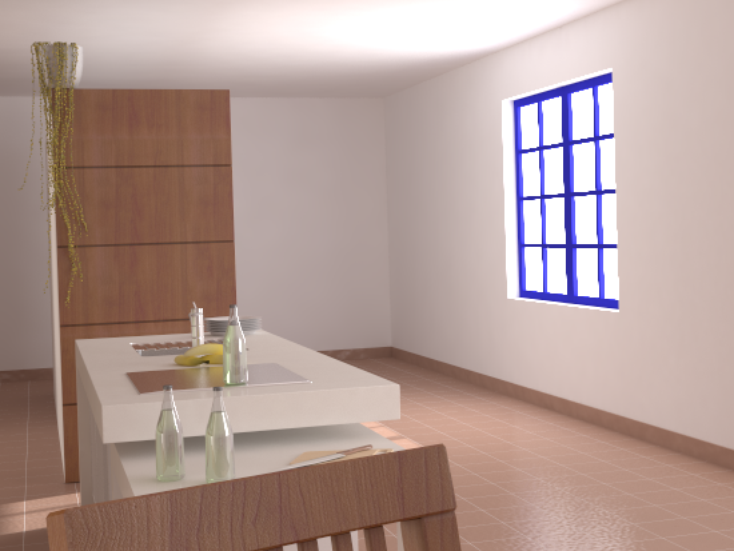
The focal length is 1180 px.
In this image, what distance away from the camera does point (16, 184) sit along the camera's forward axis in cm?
1050

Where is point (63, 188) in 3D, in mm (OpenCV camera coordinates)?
(-1532, -440, 6035)

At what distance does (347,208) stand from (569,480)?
595 centimetres

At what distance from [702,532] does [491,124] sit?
4585 millimetres

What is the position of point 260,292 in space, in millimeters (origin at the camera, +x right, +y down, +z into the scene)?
(-988, 160, 11103)

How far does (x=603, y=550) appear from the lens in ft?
14.7

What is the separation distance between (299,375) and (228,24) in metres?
3.98

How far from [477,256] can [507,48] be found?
1666 mm

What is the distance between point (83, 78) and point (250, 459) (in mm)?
6817

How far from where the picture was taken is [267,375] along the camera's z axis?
12.0 ft

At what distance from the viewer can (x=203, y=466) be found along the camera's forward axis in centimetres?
308

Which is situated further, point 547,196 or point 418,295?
point 418,295

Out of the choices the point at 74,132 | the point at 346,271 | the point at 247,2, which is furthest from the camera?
the point at 346,271

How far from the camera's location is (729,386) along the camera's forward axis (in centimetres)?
581

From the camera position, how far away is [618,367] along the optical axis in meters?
6.94

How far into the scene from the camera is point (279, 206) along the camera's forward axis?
11.1 metres

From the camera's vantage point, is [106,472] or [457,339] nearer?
[106,472]

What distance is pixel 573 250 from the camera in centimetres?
769

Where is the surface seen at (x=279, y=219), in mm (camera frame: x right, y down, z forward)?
(-817, -527, 11130)

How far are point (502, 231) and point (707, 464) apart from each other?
3033 millimetres

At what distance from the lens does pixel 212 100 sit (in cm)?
622

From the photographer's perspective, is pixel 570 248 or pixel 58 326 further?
pixel 570 248

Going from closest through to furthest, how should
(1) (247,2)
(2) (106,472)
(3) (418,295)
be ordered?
(2) (106,472)
(1) (247,2)
(3) (418,295)
